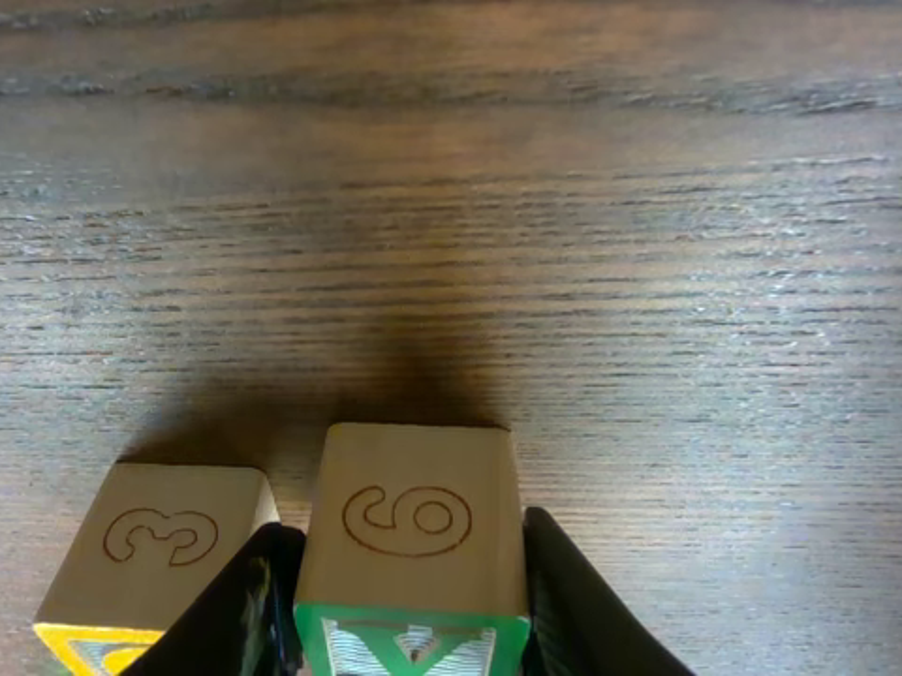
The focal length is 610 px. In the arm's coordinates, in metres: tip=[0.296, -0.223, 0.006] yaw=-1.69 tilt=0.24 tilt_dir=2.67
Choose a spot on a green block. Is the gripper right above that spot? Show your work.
Green block: at (410, 547)
Going straight down, the gripper lands at: (391, 470)
Offset right in the image ≈ 0.004 m
Offset up in the image ≈ 0.016 m, after correcting for the viewing angle (in raw pixels, the point is below the landing spot)
Image right, in the arm's axes = (cos(yaw), sin(yaw)) = (cos(-1.69), sin(-1.69)) = (-0.119, -0.993)
Image up, in the arm's axes = (-sin(yaw), cos(yaw)) = (0.993, -0.119)
Move = offset right × image right + offset up × image up = 0.004 × (-0.119, -0.993) + 0.016 × (0.993, -0.119) = (0.015, -0.006) m
New position = tip + move = (0.296, -0.223) + (0.015, -0.006) = (0.311, -0.229) m
Distance to move = √(0.015² + (-0.006)²) = 0.016 m
Lined up (within 0.02 m)? 0.016 < 0.02, so yes
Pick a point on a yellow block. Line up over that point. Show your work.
Yellow block: at (158, 562)
Going straight down, the gripper lands at: (391, 470)
Offset right in the image ≈ -0.035 m
Offset up in the image ≈ -0.001 m
Image right, in the arm's axes = (cos(yaw), sin(yaw)) = (cos(-1.69), sin(-1.69)) = (-0.119, -0.993)
Image up, in the arm's axes = (-sin(yaw), cos(yaw)) = (0.993, -0.119)
Move = offset right × image right + offset up × image up = -0.035 × (-0.119, -0.993) + (-0.001) × (0.993, -0.119) = (0.003, 0.035) m
New position = tip + move = (0.296, -0.223) + (0.003, 0.035) = (0.299, -0.188) m
Distance to move = √(0.003² + 0.035²) = 0.035 m
Lined up already (within 0.02 m)? 0.035 ≥ 0.02, so no
